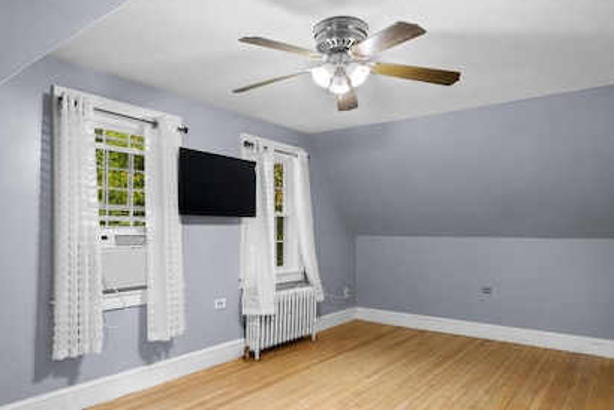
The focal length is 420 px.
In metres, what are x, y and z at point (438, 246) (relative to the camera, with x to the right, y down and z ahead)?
(1.80, 0.58, 5.82)

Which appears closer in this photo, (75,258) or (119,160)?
(75,258)

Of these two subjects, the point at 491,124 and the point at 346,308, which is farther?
the point at 346,308

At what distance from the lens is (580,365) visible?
432 cm

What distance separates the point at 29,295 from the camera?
9.56 feet

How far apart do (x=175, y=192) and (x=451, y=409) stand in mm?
2933

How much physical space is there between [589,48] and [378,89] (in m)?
1.52

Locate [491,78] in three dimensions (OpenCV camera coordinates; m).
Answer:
(1.50, -1.02, 3.53)

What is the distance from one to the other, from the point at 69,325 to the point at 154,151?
5.16 ft

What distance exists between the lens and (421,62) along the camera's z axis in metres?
3.16

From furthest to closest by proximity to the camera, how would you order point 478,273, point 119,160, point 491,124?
point 478,273, point 491,124, point 119,160

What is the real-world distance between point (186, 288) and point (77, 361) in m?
1.10

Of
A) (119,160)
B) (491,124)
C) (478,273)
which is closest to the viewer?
(119,160)

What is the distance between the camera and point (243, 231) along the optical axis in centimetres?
452

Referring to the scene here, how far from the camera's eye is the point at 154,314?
354cm

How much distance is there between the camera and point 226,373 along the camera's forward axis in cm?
399

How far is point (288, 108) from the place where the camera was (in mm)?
4380

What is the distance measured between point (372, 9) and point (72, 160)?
91.5 inches

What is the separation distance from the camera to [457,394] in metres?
3.53

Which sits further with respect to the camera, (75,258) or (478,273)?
(478,273)

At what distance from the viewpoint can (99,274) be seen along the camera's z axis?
3.13m

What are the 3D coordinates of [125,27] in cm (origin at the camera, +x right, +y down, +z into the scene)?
(-114, -110, 266)

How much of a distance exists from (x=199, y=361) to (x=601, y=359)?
14.0 ft
